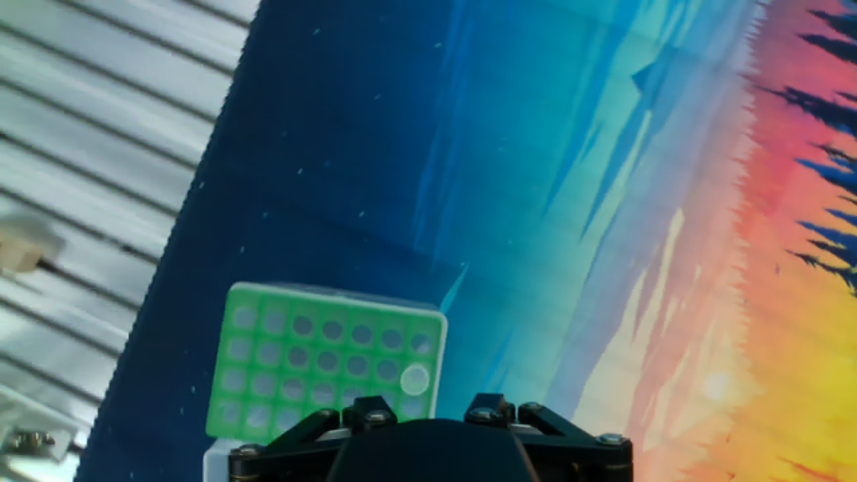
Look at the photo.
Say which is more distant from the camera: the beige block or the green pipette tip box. The beige block.
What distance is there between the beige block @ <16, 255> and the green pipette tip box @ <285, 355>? 267 millimeters.
